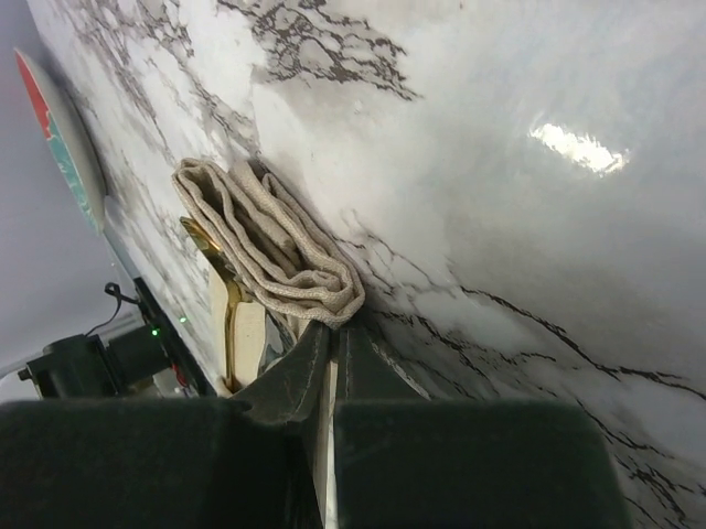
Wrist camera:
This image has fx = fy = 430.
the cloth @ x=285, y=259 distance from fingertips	3 cm.
